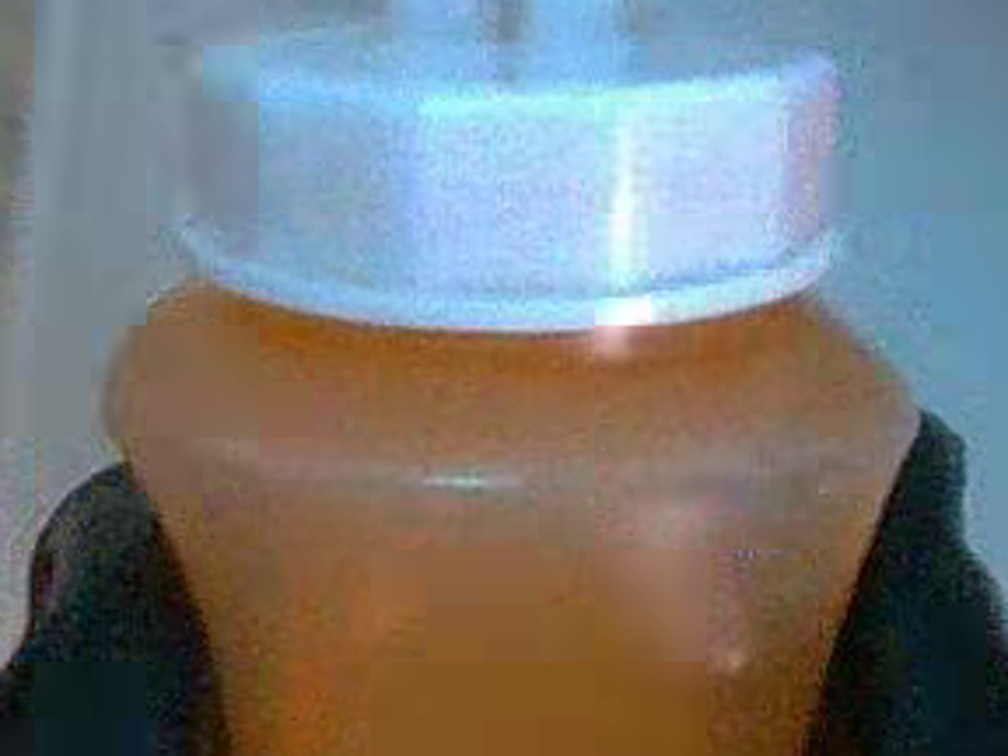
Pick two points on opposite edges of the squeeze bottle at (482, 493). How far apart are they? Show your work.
Actual span ≈ 3.6 cm
Endpoints: (152, 493), (883, 493)
Span in the image = 883 - 152 = 731 px
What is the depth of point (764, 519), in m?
0.064
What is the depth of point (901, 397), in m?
0.071
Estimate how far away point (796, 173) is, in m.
0.065
